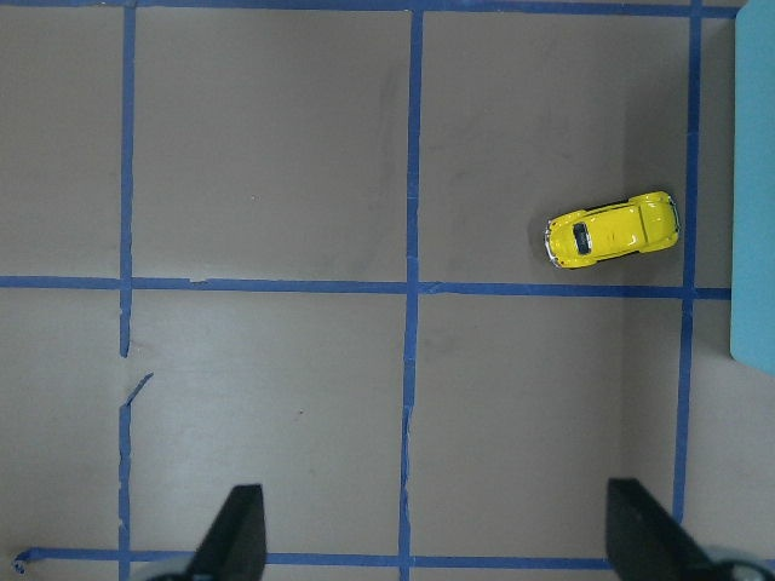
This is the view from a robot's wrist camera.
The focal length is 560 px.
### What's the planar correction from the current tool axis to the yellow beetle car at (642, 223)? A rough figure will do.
Right by 19 centimetres; up by 8 centimetres

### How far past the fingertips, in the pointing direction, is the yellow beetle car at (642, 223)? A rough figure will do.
Roughly 30 centimetres

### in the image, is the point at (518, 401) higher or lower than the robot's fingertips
Higher

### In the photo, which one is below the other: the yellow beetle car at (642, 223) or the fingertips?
The fingertips

